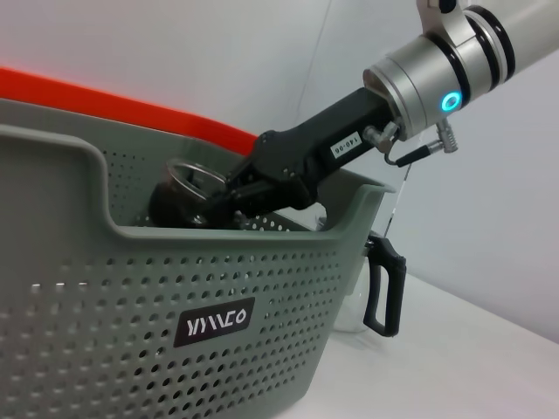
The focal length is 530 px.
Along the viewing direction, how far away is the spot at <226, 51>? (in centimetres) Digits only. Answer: 57.8
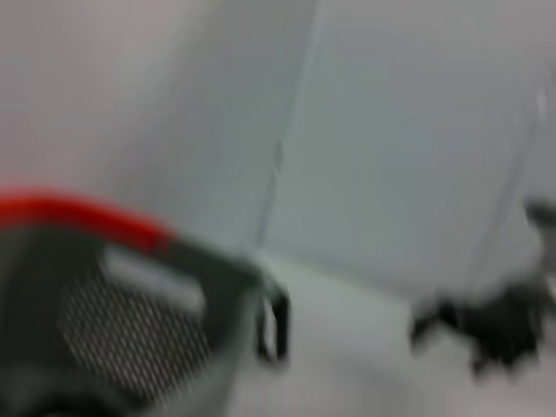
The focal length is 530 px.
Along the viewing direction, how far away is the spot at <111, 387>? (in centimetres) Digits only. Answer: 49.9
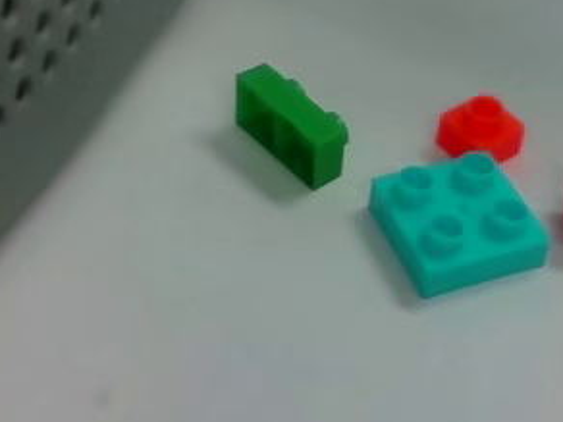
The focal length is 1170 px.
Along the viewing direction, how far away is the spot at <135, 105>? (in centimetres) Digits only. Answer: 30.6
